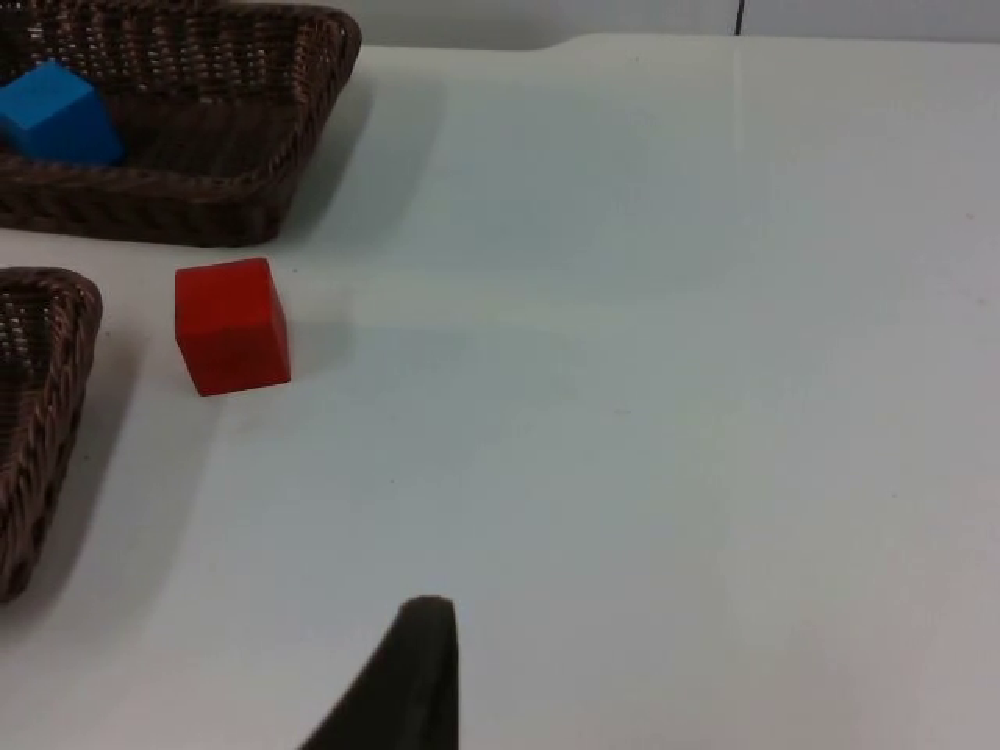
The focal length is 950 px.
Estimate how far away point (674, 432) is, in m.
0.48
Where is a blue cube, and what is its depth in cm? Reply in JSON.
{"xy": [53, 116], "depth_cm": 56.9}
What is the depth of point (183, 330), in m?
0.47
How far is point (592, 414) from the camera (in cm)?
48.8
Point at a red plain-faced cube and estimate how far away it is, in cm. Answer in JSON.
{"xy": [230, 327], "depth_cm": 46.9}
